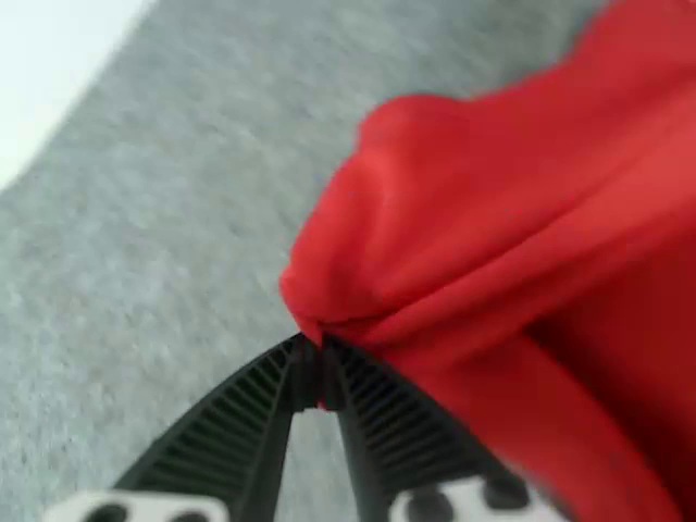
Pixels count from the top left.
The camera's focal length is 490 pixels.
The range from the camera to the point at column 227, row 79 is 218 mm.
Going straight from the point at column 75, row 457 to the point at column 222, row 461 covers 190 mm.
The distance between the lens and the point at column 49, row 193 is 260 mm.
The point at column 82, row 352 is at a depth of 237 mm.
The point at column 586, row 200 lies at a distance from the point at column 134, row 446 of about 205 mm.
